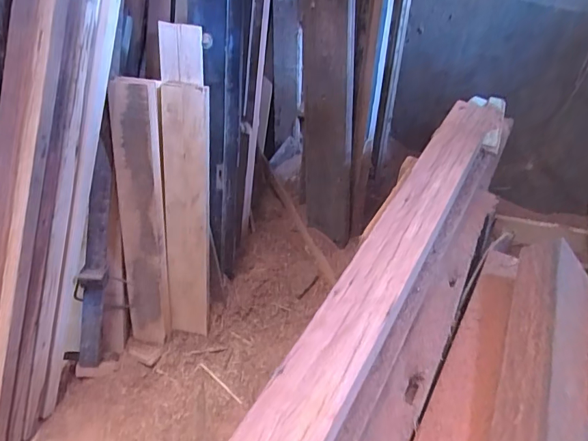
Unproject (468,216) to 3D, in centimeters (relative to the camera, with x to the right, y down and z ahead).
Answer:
(35.6, -0.8, 93.0)

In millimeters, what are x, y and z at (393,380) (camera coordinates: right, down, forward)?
(146, 234, 663)

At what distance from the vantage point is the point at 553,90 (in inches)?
60.52

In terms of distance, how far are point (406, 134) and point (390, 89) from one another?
0.270 metres

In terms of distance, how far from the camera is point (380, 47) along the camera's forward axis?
1.372 metres

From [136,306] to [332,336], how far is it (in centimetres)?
98.4

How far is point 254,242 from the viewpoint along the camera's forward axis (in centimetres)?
162.4

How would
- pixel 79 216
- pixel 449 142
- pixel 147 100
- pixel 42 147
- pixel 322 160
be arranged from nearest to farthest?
pixel 449 142 → pixel 42 147 → pixel 147 100 → pixel 79 216 → pixel 322 160

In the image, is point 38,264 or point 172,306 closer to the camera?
point 38,264

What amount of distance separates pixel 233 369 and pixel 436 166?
0.902 metres

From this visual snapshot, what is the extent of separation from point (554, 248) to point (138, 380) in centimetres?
112.0

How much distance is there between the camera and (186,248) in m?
1.297

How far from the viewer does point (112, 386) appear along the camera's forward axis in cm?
130.1

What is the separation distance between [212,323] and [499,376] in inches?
36.42

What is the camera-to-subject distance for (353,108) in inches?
56.66

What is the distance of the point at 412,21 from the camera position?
1.486 m

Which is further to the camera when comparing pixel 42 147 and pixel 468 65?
pixel 468 65

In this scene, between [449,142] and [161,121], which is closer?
[449,142]

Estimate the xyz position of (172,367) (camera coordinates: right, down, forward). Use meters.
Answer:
(-0.362, 0.438, 1.354)

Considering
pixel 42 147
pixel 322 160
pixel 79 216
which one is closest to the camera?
pixel 42 147

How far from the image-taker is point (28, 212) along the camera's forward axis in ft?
3.466

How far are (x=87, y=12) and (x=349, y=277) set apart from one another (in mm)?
806

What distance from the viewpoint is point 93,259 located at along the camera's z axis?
127.5 centimetres
